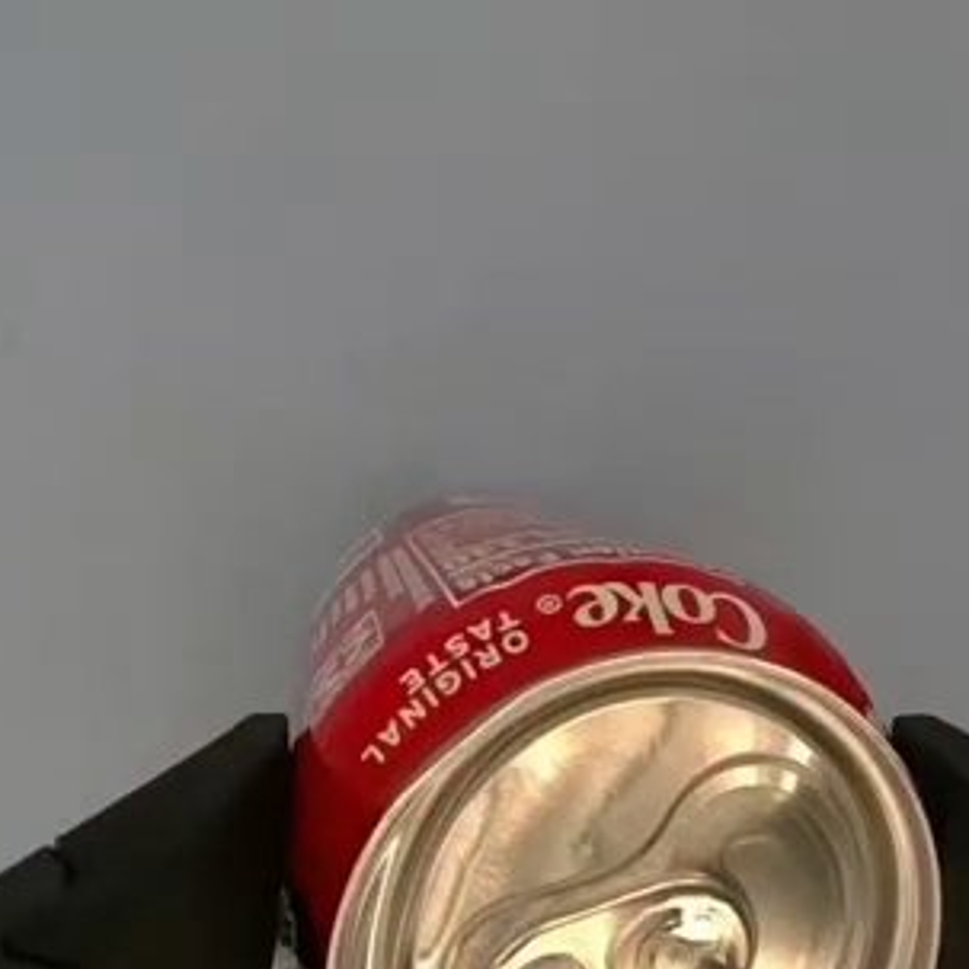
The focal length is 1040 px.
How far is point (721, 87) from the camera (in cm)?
21.1
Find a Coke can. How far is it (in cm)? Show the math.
Position in the image: (612, 865)
Edge pixels: (295, 825), (925, 825)
Size in the image = 925 - 295 = 630 px
Real size: about 5.3 cm
Distance from the camera = focal length * real size / size in the image = 1040 * 5.3 / 630 = 8.7 cm
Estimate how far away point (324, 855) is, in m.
0.085
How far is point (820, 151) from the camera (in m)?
0.218
